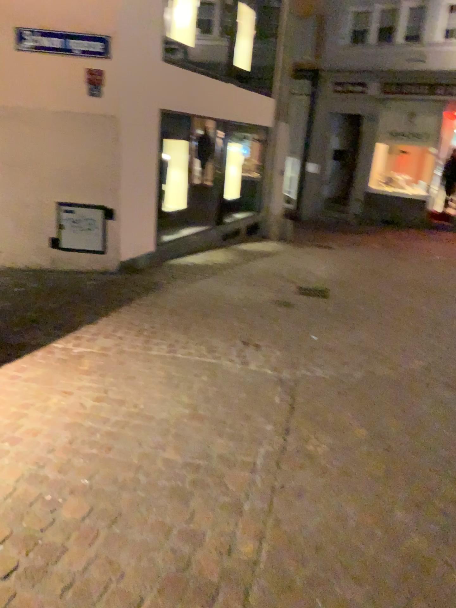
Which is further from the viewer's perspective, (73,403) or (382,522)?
(73,403)

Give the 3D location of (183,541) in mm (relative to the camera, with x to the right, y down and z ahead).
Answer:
(-157, 868, 1790)

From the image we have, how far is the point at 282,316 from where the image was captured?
4852 millimetres

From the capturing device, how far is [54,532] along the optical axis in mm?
1771

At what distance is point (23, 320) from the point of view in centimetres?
405

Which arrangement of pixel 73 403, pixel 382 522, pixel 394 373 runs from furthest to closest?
1. pixel 394 373
2. pixel 73 403
3. pixel 382 522

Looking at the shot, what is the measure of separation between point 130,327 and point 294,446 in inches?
78.4

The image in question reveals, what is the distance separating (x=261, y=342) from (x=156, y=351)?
895 millimetres

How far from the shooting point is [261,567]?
1.71 meters

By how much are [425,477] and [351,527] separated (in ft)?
1.82

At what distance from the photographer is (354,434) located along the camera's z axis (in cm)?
267

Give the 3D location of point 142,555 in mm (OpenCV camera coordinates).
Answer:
(-286, 875, 1705)

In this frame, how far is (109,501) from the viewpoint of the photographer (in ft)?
6.44

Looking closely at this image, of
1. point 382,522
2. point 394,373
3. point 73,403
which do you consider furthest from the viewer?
point 394,373

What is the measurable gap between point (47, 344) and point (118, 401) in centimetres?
108

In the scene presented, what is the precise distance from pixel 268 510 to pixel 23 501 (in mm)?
949

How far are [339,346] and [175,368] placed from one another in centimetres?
146

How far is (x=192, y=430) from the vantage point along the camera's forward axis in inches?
101

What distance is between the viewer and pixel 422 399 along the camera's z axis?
3.15m

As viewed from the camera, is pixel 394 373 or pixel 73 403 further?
pixel 394 373

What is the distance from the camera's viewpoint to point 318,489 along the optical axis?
7.15 feet

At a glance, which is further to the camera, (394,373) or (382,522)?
(394,373)

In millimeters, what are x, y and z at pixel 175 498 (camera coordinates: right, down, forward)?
(-206, 808, 2020)
